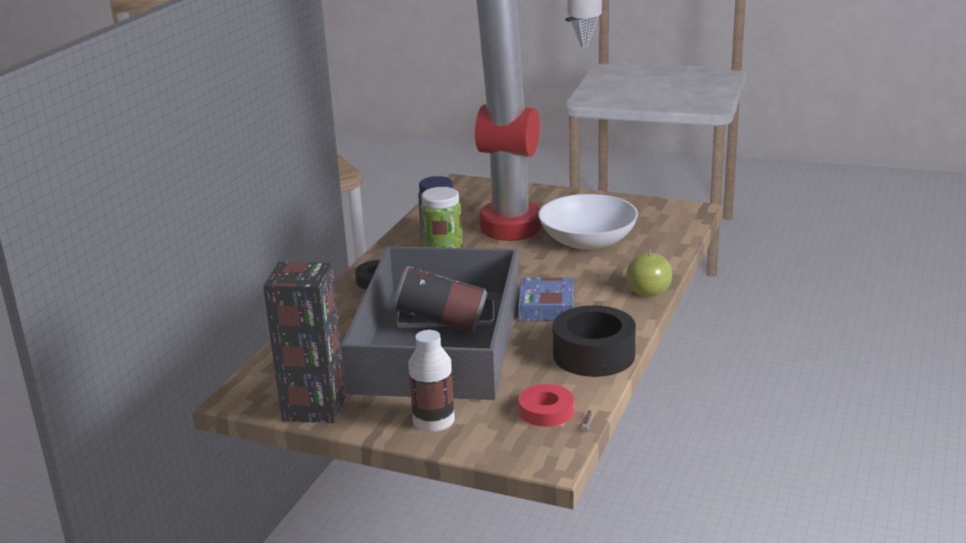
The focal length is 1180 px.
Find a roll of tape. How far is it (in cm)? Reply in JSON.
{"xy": [594, 351], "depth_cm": 156.5}
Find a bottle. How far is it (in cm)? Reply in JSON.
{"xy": [431, 384], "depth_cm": 145.2}
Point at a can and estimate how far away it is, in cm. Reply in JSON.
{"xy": [439, 299], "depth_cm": 164.8}
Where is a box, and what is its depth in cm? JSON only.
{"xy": [306, 341], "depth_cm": 145.6}
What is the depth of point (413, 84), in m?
4.204
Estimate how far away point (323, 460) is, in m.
2.471
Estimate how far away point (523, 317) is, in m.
1.724
